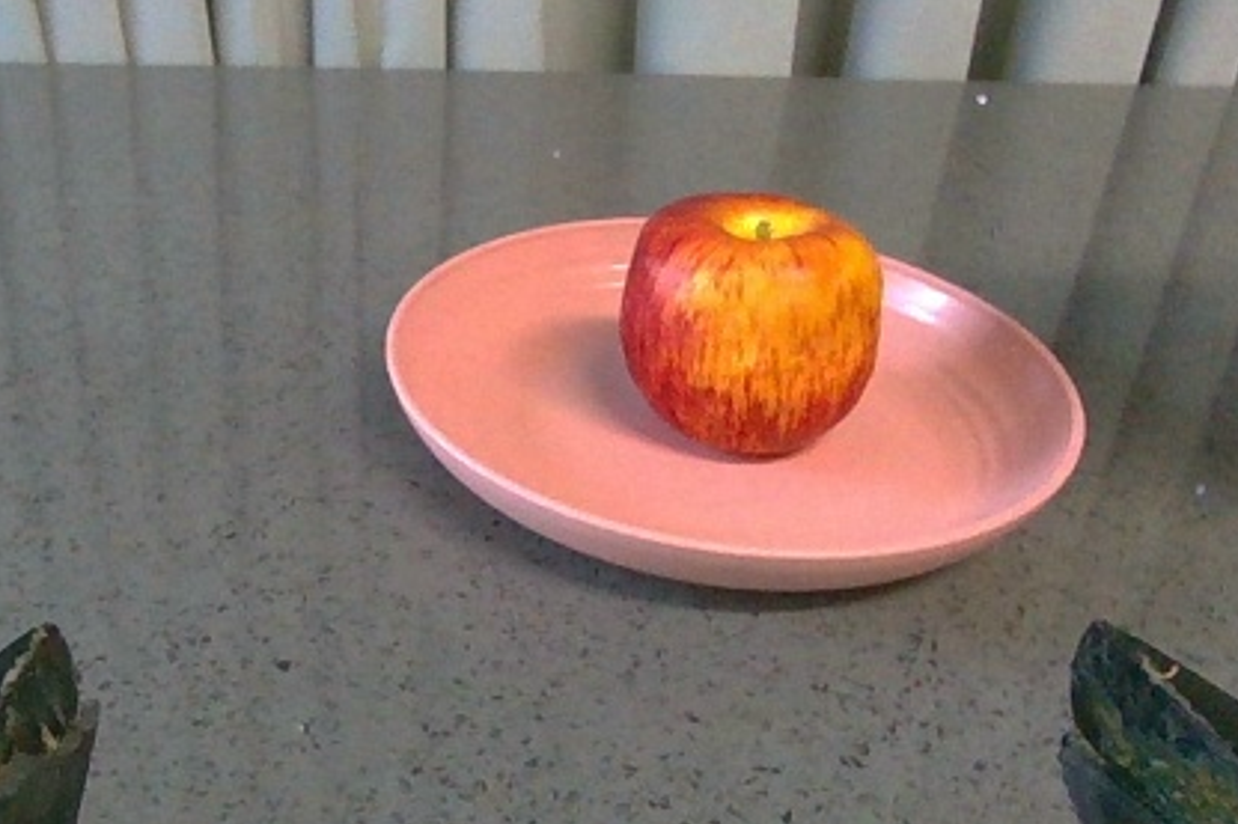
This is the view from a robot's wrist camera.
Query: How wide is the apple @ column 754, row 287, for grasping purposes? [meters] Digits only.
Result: 0.068
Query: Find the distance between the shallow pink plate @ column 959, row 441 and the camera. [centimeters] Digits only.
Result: 33.8
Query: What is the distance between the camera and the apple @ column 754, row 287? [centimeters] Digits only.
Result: 30.2
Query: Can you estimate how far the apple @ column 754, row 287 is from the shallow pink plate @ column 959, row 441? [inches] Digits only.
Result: 3.4
